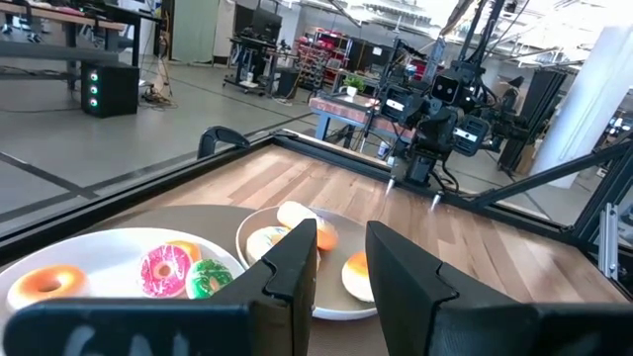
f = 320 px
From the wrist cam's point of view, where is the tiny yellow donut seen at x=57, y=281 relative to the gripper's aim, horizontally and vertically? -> left 22.1 centimeters and down 10.7 centimeters
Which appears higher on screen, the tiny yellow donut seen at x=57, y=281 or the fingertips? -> the fingertips
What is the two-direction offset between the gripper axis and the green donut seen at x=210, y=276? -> left 10.4 centimeters and down 11.5 centimeters
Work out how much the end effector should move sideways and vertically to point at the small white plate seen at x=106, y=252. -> left 21.8 centimeters and down 11.5 centimeters
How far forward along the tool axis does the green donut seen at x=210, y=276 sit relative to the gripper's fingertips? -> 13.4 centimeters
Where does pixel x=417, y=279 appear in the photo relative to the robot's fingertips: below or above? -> below
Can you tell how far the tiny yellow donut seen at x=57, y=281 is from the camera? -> 25.6 centimeters
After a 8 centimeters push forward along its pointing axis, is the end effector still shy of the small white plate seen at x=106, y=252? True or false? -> true
